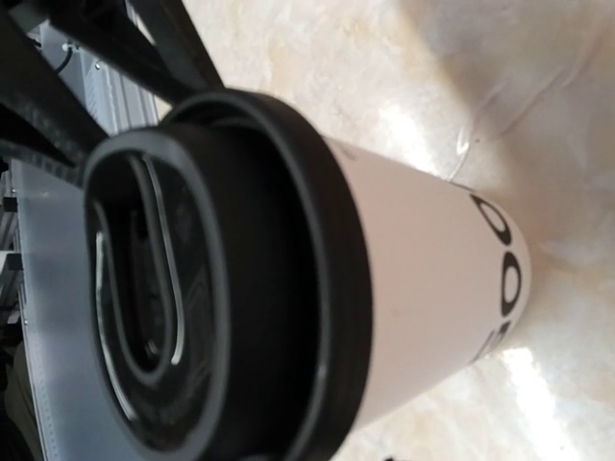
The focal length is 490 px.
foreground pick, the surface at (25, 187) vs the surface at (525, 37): the surface at (525, 37)
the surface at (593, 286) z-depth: 14.0 cm
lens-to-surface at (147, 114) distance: 38.5 cm
